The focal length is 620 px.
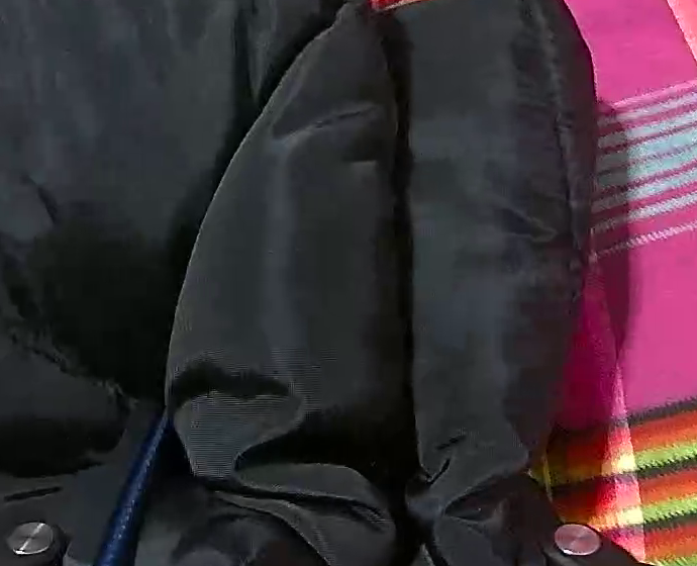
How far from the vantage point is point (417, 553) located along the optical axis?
8.1 centimetres

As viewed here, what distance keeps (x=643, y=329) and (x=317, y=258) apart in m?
0.060

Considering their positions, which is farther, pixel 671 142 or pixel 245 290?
pixel 671 142

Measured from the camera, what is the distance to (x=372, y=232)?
0.295ft

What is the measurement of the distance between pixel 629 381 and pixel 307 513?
0.197ft

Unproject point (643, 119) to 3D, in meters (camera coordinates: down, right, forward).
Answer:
(-0.033, 0.061, 0.115)

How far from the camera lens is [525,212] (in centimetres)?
9.0

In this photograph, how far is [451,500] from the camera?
8.2 centimetres

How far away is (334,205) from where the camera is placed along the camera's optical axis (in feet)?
0.292

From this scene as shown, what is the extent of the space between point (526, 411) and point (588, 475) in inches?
0.98

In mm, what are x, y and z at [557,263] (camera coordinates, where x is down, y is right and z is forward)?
(-3, 31, 90)

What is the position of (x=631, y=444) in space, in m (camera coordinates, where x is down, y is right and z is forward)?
(0.028, 0.049, 0.097)

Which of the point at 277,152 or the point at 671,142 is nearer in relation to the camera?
the point at 277,152

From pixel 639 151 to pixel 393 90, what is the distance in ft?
0.178

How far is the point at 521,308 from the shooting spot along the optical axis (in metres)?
0.088

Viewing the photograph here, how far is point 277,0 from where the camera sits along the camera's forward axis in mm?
96

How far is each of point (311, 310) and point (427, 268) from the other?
1.9 cm

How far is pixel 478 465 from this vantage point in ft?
0.276

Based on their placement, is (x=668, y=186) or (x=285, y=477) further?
(x=668, y=186)

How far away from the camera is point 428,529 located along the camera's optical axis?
0.268 ft

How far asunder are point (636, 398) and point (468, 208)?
4.6 centimetres
